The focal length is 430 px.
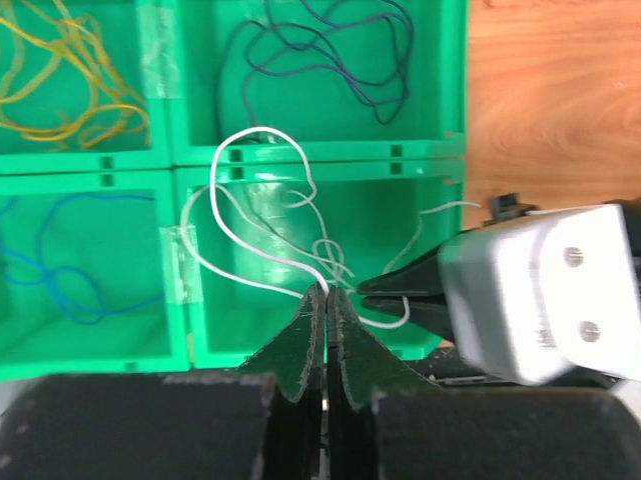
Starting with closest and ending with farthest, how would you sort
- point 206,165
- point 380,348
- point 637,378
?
point 380,348 < point 637,378 < point 206,165

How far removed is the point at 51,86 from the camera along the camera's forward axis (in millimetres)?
300

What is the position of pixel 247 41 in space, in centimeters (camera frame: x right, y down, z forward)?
(-5.0, -13.6, 29.8)

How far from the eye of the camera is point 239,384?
0.034 m

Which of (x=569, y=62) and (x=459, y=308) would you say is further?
(x=569, y=62)

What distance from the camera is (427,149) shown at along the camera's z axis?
241 millimetres

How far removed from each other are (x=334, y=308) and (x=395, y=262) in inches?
8.66

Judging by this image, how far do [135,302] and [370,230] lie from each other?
0.185 meters

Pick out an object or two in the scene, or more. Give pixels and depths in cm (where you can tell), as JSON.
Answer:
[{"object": "purple cable", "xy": [329, 50]}, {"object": "blue cable", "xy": [47, 273]}, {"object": "green tray", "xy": [38, 163], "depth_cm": 23.7}, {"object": "white cable", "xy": [327, 258]}, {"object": "yellow cable", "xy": [48, 50]}]

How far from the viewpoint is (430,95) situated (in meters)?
0.283

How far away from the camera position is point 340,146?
0.238 metres

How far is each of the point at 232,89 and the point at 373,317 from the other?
18.6 cm

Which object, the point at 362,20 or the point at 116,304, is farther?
the point at 116,304

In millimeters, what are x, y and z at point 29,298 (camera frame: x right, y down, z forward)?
(-219, 44, 327)

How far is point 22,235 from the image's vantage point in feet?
1.045

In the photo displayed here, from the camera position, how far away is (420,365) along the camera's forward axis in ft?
1.173

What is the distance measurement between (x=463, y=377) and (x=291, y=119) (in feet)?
0.829

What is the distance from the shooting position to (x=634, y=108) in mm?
315
